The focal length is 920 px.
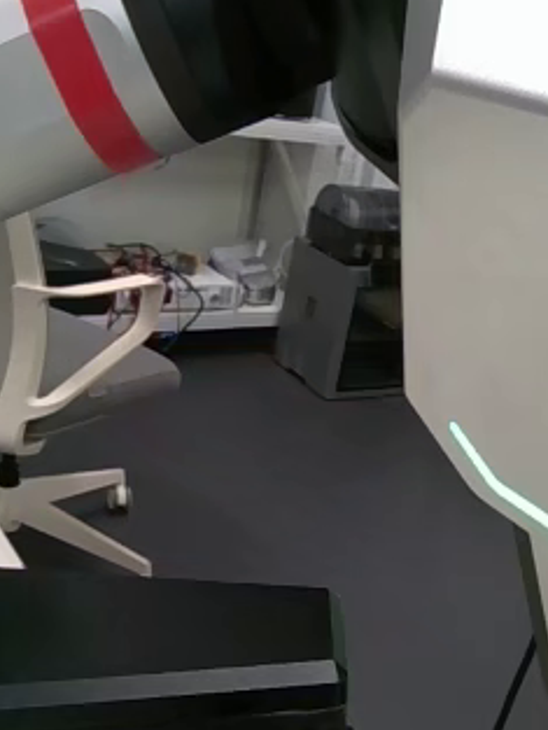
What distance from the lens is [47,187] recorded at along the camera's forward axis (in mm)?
364

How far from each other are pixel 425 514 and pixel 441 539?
0.14m

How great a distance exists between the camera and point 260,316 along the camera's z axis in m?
3.66

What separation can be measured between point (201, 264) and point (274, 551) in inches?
62.74

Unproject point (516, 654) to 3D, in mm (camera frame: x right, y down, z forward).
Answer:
(588, 704, 2142)

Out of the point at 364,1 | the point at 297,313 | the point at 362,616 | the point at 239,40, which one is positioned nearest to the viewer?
the point at 364,1

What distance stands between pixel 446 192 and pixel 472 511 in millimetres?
2692

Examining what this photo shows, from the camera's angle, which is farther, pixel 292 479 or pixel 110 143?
pixel 292 479

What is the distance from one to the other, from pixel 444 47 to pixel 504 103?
0.071 feet

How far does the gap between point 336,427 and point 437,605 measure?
1.02 m

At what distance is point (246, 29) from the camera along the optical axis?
0.33 m

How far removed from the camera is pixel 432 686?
1991 mm

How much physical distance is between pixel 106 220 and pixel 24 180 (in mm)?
3214

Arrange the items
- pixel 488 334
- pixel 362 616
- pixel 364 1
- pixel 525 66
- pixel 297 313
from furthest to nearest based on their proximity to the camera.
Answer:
pixel 297 313 > pixel 362 616 > pixel 364 1 > pixel 488 334 > pixel 525 66

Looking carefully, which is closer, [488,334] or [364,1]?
[488,334]

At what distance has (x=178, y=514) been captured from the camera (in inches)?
99.62

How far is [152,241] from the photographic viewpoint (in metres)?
3.64

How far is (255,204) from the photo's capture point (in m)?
3.84

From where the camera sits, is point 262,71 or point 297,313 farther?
point 297,313

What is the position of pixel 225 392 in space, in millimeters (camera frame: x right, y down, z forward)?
(-174, 108, 3367)

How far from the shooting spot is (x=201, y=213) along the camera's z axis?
12.161ft

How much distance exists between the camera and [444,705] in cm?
193.7

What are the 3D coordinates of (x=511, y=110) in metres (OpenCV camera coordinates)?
(0.046, -0.049, 0.177)
